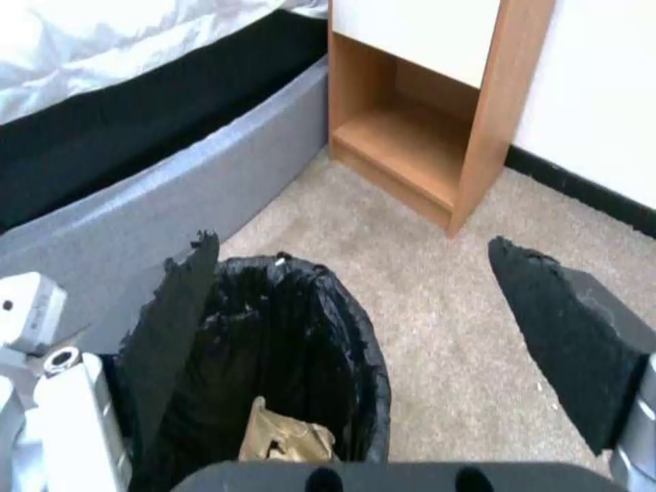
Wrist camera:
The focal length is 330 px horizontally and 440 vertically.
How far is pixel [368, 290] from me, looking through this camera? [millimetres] About 705 mm
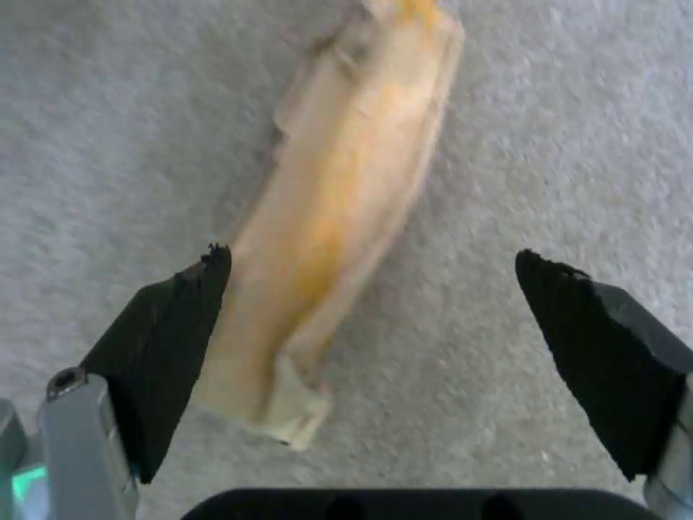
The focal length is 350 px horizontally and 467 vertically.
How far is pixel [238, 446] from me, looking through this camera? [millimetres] About 175 mm
